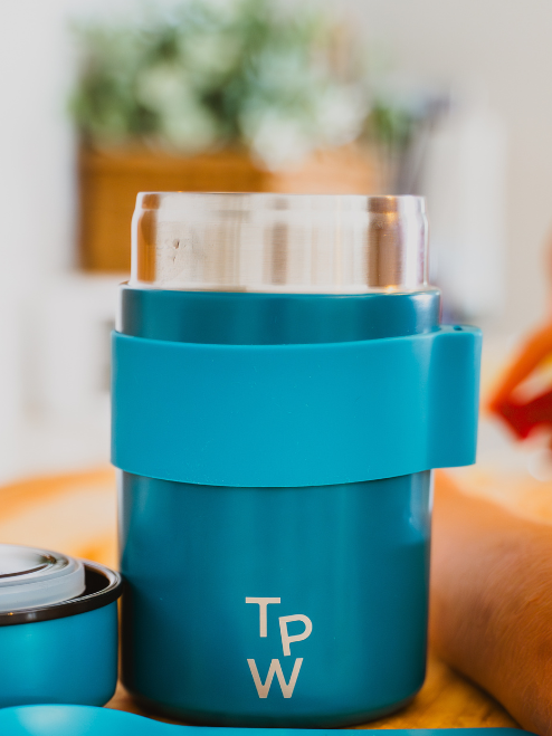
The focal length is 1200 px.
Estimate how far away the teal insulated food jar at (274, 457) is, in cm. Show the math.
Edge pixels: (294, 194), (294, 726)
Actual size ≈ 18.0 cm
Size in pixels = 726 - 194 = 532 px
Distance from the camera = focal length * actual size / size in pixels = 1200 * 18.0 / 532 = 40.6 cm
